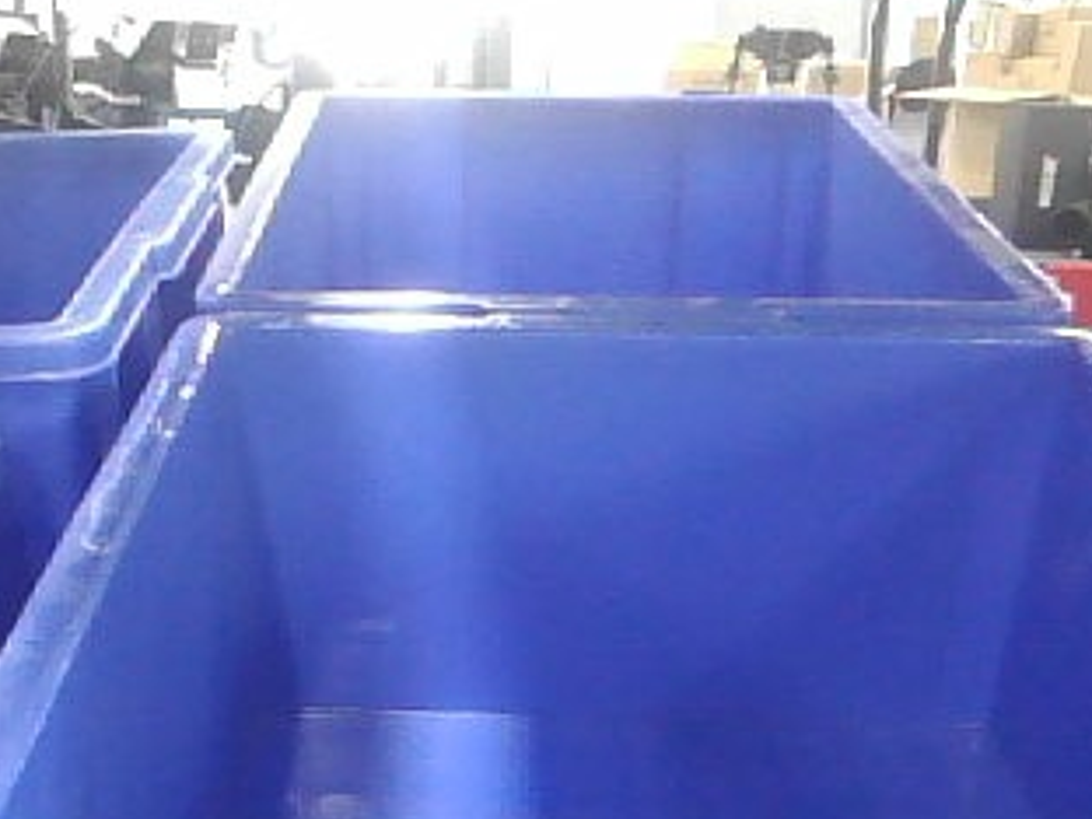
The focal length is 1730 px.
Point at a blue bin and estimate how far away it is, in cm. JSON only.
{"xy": [463, 204], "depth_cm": 108.4}
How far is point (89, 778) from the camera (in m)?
0.431
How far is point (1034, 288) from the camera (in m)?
0.691
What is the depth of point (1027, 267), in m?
0.725
